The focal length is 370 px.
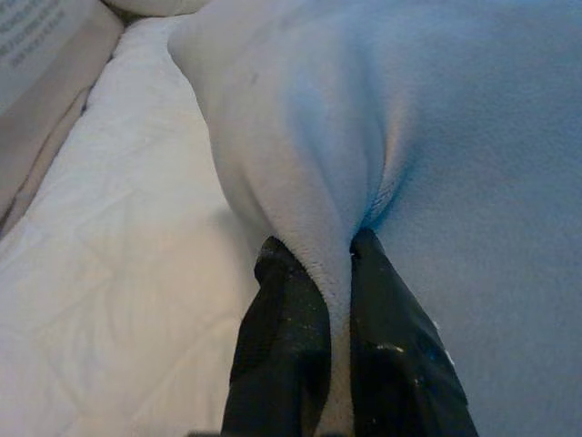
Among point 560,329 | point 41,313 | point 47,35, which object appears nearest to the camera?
point 560,329

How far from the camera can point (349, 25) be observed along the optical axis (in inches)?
4.46

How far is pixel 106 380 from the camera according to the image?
0.295 meters

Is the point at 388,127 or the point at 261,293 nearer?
the point at 261,293

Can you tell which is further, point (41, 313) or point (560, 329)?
point (41, 313)

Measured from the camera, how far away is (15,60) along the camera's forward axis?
1.696 ft

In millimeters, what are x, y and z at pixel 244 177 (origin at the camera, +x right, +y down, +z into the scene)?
(-12, -10, 89)

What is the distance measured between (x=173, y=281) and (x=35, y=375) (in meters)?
0.129

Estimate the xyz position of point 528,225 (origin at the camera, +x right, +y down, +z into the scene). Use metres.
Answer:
(0.063, 0.002, 0.099)

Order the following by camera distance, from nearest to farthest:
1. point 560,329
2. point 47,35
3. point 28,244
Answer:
1. point 560,329
2. point 28,244
3. point 47,35

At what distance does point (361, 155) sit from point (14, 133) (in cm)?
55.4

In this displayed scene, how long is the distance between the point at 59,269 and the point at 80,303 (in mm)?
60

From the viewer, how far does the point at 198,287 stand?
356mm

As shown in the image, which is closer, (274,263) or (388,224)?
(274,263)

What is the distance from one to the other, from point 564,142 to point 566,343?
0.057m

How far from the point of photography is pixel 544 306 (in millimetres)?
89

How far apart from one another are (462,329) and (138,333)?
30.2cm

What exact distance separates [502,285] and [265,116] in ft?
0.239

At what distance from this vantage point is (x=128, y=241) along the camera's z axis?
0.406 metres

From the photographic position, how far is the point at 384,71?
0.104m

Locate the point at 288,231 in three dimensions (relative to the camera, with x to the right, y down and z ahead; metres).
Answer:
(-0.001, 0.002, 0.074)

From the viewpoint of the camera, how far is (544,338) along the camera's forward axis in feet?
0.282

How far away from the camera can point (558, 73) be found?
0.109 metres
